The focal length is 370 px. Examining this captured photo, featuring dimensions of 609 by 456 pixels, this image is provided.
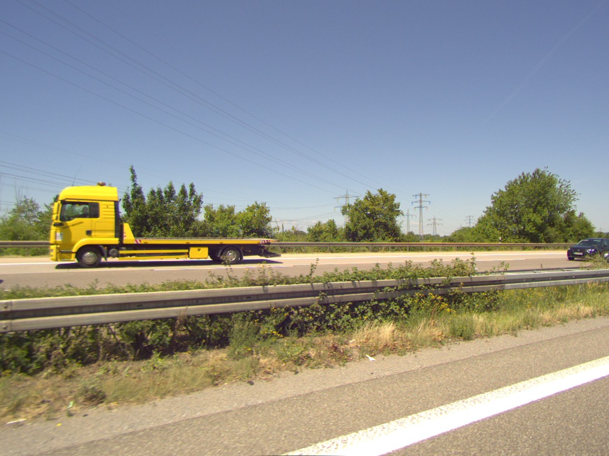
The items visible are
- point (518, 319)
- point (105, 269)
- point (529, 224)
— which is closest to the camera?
point (518, 319)

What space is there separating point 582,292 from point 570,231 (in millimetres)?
52386

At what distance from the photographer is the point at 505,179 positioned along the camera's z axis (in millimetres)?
46808

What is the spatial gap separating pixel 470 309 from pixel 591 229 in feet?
203

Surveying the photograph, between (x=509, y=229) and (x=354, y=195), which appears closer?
(x=354, y=195)

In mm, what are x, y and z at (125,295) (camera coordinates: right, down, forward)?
(-2023, 729, 4213)

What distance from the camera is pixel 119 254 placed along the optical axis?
1448cm

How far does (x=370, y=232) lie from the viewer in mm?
33857

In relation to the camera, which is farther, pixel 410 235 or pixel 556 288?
pixel 410 235

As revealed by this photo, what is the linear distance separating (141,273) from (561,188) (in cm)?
5617

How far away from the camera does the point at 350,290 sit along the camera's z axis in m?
5.81

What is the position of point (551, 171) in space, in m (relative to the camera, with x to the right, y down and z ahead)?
(32.56, -7.21, 49.80)

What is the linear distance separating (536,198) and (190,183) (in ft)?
136

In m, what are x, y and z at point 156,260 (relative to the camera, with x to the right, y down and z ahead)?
(-6.51, 1.37, 16.40)

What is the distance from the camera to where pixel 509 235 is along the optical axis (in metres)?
42.6

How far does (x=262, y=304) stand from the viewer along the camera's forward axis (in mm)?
4999

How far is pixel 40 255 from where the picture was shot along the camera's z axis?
32.5ft

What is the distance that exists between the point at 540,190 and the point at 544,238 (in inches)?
232

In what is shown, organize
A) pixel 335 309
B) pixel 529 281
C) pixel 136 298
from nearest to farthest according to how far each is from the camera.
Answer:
pixel 136 298 → pixel 335 309 → pixel 529 281

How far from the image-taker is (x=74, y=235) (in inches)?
411

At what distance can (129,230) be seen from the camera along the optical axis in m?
14.7

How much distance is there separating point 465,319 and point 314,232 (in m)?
25.1

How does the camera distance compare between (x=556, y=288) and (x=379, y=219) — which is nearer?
(x=556, y=288)
